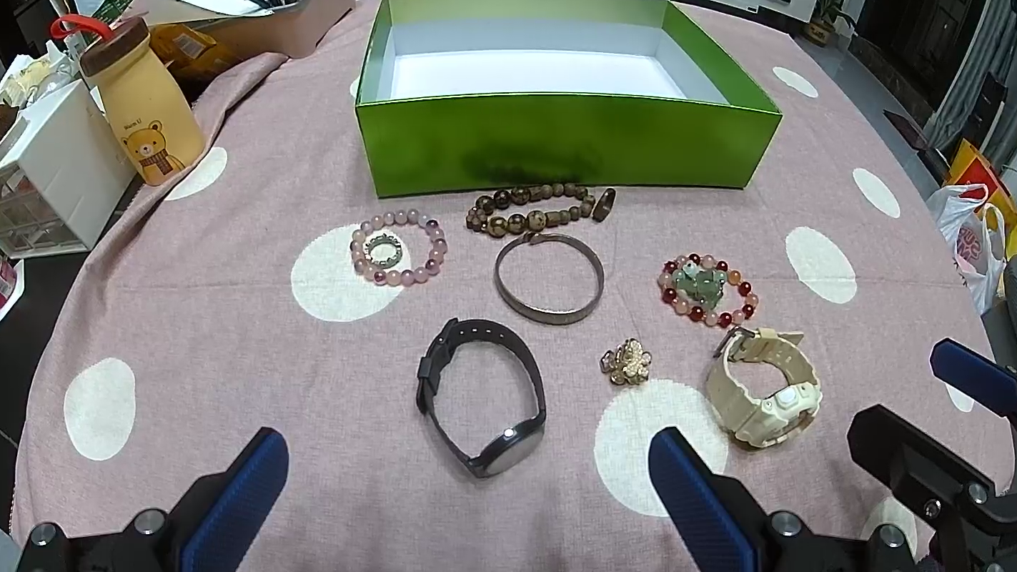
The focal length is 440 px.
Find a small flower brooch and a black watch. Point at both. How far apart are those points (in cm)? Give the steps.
Small flower brooch: pixel (627, 361), depth ≈ 20.3 cm
Black watch: pixel (481, 399), depth ≈ 20.9 cm
Difference across the image ≈ 7.4 cm
Depth difference = 20.9 - 20.3 = 0.6 cm
Distance = √(difference across the image² + depth difference²) = √(7.4² + 0.6²) = 7.4 cm
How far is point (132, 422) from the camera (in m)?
0.199
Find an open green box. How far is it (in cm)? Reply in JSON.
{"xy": [567, 145], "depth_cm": 25.0}
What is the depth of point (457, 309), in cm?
23.5
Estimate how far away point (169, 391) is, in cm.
21.1
